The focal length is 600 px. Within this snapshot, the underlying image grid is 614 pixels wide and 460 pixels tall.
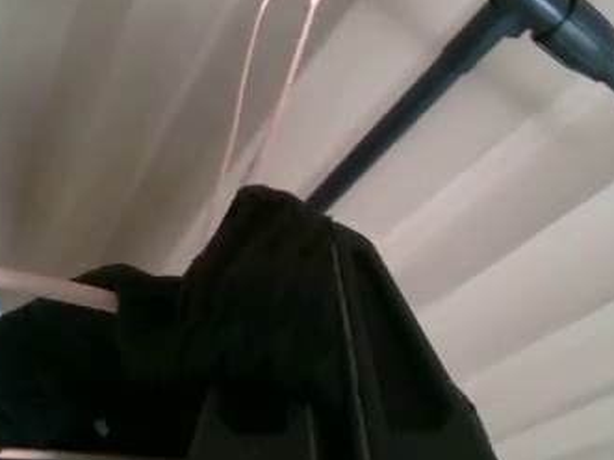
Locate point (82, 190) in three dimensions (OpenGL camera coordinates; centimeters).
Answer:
(-35.3, 6.2, -92.4)

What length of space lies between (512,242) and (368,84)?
12.02 inches

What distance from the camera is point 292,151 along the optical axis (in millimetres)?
799

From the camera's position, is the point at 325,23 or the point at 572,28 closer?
the point at 572,28

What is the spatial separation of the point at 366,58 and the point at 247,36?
0.435 feet

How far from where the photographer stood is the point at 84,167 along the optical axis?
880 millimetres

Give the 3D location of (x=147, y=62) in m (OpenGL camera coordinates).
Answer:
(-0.191, 0.199, -0.717)

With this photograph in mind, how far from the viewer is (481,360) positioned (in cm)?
102.9

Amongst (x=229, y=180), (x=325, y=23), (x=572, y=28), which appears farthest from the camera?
(x=229, y=180)

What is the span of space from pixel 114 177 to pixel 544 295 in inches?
25.84

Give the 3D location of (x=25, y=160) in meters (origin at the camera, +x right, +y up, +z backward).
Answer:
(-0.429, 0.106, -0.891)

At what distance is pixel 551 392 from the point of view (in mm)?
1073

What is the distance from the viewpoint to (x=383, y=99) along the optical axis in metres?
0.71

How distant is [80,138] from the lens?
32.77 inches

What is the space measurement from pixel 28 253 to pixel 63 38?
0.52 metres

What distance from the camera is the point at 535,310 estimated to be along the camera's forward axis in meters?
0.91

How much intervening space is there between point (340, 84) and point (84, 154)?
15.60 inches

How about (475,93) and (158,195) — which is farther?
(158,195)

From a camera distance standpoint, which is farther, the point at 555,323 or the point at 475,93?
the point at 555,323

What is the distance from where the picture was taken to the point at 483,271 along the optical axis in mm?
874

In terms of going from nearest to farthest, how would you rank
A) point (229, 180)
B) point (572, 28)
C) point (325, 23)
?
point (572, 28) < point (325, 23) < point (229, 180)

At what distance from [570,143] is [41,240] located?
0.86m

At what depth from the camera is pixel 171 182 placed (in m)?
0.89
